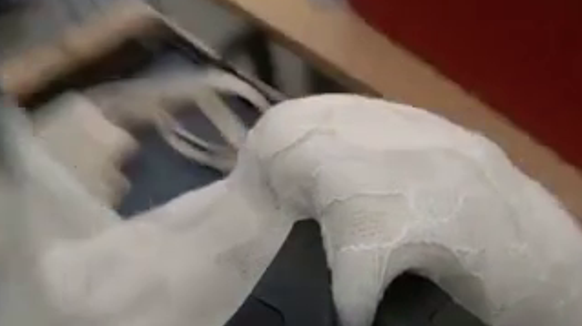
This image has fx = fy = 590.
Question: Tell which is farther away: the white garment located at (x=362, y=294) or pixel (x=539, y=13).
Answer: pixel (x=539, y=13)

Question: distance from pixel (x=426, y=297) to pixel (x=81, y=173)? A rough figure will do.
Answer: 62 cm

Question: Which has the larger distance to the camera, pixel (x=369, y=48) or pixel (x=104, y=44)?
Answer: pixel (x=104, y=44)

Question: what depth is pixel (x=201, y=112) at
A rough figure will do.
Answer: 71 cm

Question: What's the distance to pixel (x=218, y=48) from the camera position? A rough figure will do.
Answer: 81 cm

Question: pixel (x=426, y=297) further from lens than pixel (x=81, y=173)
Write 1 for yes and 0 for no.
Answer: 0

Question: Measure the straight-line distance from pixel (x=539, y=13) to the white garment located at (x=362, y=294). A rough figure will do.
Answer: 48 cm

